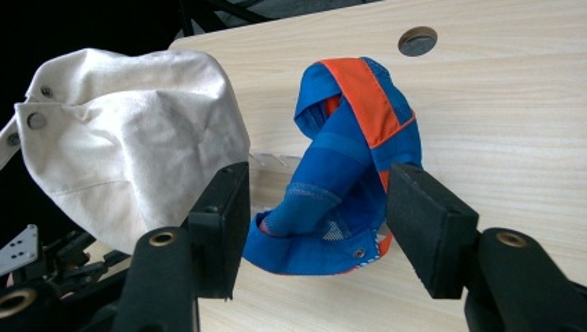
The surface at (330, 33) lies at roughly 47.9 cm from the camera.
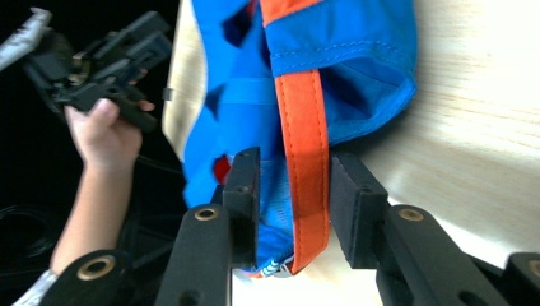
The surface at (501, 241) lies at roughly 8.3 cm from the camera.
